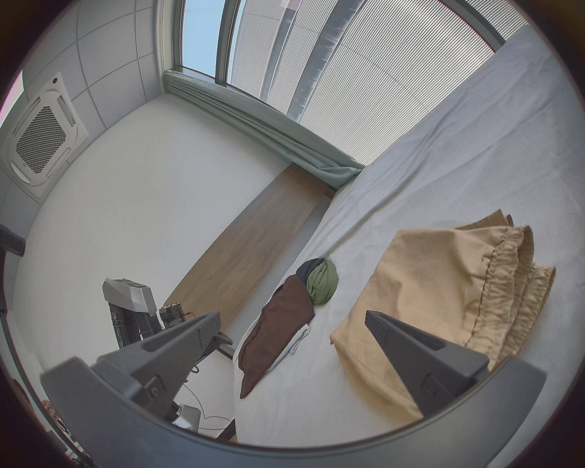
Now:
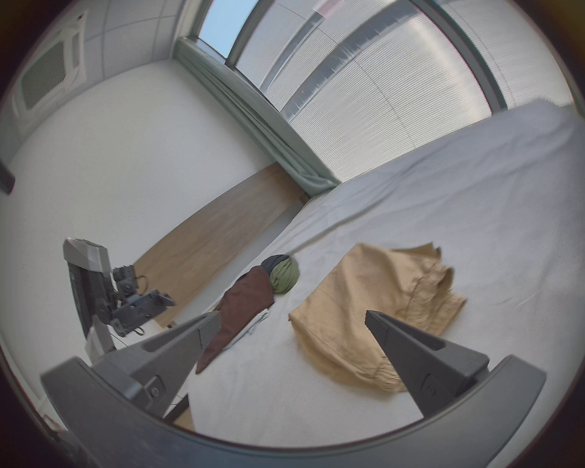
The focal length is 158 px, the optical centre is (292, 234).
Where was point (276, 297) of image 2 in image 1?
[316, 309]
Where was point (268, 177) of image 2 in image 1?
[288, 179]
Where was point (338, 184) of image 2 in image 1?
[362, 168]
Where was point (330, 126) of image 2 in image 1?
[337, 111]
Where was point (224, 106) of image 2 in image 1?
[227, 123]
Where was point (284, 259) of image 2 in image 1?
[318, 263]
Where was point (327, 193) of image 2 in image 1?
[352, 181]
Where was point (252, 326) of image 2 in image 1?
[293, 344]
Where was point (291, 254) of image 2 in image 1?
[326, 256]
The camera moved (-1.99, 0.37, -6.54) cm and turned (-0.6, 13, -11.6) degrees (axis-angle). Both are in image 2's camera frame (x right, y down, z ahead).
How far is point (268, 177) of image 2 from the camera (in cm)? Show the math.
In image 1: (288, 179)
Lens distortion: small
Corrected for the turn = (288, 179) rotated by (0.6, -13, 11.6) degrees = (263, 172)
Shift in x = 263 - 268 = -5 px, too small to triangulate
Depth by eye ≈ 128.5 cm
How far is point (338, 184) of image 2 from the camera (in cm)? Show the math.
In image 1: (362, 168)
Lens distortion: too large to triangulate
Depth by eye ≈ 122.0 cm
